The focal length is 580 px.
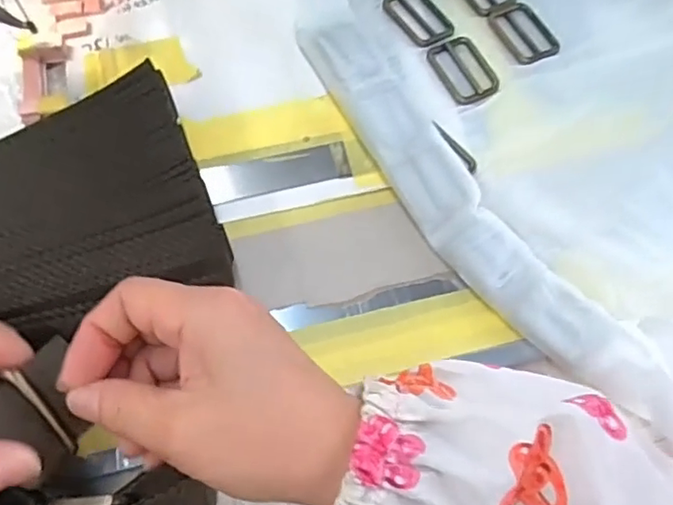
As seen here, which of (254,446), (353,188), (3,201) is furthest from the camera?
(353,188)

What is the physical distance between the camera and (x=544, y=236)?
11.64 inches

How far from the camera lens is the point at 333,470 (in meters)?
0.184

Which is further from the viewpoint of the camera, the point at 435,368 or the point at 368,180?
the point at 368,180

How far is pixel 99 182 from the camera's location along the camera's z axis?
0.269m

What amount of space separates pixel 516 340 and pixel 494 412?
10.4cm

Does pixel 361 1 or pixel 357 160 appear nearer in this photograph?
pixel 357 160

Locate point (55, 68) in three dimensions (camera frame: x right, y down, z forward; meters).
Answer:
(-0.164, -0.107, 0.343)

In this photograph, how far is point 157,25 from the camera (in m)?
0.359

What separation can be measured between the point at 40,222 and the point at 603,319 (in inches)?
10.31

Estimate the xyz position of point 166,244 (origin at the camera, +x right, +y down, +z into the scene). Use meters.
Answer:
(-0.077, -0.004, 0.264)

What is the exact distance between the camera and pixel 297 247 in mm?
302

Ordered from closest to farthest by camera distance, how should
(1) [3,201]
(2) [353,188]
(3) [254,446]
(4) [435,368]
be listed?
(3) [254,446] < (4) [435,368] < (1) [3,201] < (2) [353,188]

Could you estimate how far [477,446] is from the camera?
0.586 ft

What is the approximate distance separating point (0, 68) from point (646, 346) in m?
0.369

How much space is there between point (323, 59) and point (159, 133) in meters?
0.108

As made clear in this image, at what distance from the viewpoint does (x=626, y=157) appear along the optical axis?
312mm

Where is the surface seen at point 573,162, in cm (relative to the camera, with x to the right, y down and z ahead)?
(12.8, -4.8, 31.4)

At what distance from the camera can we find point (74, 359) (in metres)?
0.206

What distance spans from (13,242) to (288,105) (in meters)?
0.161

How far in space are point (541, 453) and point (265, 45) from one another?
0.908ft

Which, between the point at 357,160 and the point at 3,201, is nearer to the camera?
the point at 3,201

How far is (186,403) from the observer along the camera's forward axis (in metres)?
0.190
